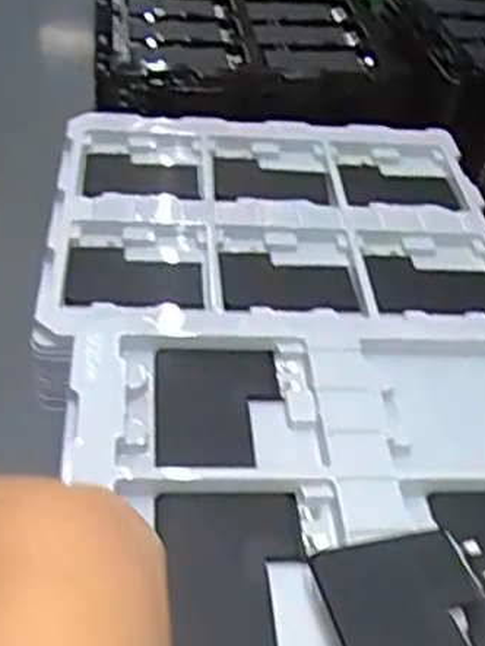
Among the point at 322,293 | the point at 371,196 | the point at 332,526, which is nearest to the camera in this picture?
the point at 332,526

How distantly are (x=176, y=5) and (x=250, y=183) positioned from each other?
295 millimetres

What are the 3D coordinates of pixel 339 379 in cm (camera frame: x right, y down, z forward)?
(5.0, 2.9, 43.0)

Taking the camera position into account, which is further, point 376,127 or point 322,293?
point 376,127

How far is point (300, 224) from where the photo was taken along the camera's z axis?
60.6 centimetres

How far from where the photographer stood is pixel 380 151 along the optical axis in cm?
71.0

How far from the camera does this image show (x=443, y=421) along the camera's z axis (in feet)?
1.382

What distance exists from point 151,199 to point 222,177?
6.6 centimetres

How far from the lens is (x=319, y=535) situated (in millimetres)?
365

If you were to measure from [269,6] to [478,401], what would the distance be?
0.571 metres

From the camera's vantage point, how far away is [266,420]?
1.362ft

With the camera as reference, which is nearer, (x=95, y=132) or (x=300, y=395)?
(x=300, y=395)

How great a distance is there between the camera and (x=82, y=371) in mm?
408

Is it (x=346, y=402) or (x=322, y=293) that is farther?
(x=322, y=293)

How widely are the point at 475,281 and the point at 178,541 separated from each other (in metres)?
0.325

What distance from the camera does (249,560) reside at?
0.347m

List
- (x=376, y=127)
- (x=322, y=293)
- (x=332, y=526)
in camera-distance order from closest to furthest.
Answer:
(x=332, y=526)
(x=322, y=293)
(x=376, y=127)

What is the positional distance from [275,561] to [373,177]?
0.407 meters

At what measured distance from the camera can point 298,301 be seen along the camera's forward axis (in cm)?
54.3

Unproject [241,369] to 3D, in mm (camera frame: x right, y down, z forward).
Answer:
(0, 25, 445)

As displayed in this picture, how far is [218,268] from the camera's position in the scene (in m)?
0.567

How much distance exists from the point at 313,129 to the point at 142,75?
0.493ft

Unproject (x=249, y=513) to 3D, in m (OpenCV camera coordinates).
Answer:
(0.003, 0.085, 0.365)
